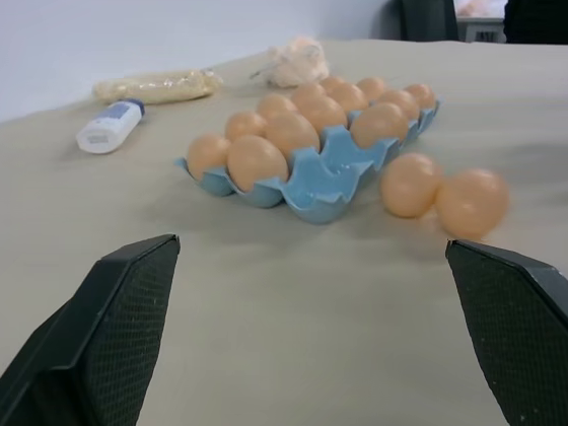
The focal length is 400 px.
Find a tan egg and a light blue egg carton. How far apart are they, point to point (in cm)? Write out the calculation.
Tan egg: pixel (256, 160), depth ≈ 26.5 cm
Light blue egg carton: pixel (323, 184), depth ≈ 27.0 cm
Offset across the image ≈ 4.7 cm
Depth offset = 27.0 − 26.5 = 0.5 cm
Distance = √(offset across the image² + depth offset²) = √(4.7² + 0.5²) = 4.7 cm
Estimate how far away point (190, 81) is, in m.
0.603
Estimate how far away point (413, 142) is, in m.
0.385
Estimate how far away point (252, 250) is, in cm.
24.9
